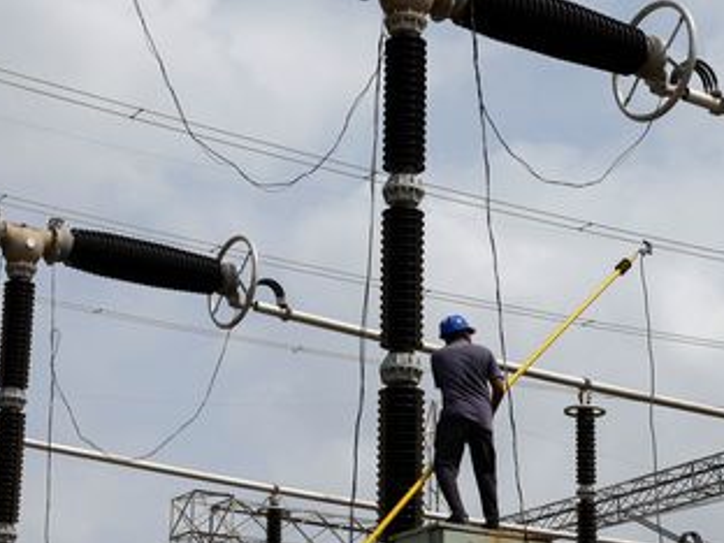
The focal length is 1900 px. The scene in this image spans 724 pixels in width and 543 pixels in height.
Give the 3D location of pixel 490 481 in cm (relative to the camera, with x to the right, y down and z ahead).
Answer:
(86, 141, 1271)

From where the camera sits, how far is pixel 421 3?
44.5 ft

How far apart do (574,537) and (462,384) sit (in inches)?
661

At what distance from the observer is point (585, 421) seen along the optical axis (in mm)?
28810

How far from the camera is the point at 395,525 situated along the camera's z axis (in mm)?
12346

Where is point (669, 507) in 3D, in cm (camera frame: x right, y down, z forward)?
(773, 592, 4748)

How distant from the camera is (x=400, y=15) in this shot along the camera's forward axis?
13.5 meters

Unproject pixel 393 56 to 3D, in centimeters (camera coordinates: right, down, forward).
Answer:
(22, -151, 1341)

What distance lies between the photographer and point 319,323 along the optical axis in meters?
21.9

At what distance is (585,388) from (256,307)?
240 inches

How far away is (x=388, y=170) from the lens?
13.1m

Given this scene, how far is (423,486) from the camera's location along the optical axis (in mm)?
12367

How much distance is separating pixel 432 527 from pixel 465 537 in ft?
0.72

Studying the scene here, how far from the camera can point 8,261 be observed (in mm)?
21358

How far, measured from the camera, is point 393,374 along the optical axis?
12507mm
